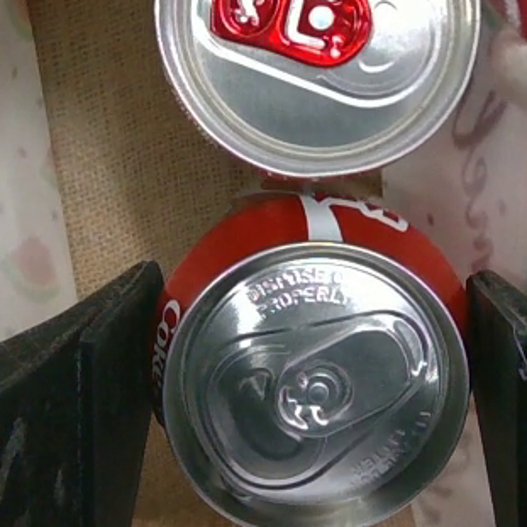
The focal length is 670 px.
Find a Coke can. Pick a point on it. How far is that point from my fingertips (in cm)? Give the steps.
Where the fingertips would meet: at (332, 275), depth ≈ 14.9 cm
Coke can: at (317, 2), depth ≈ 10.3 cm
Forward = object depth - fingertip depth = 10.3 - 14.9 = -4.6 cm
Right of the fingertips ≈ -0.1 cm
Down from the fingertips ≈ -4.7 cm
Distance = √(forward² + right² + down²) = √((-4.6)² + (-0.1)² + (-4.7)²) = 6.6 cm
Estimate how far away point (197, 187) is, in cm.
23.8
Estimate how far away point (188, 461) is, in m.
0.116
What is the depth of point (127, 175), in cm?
23.5
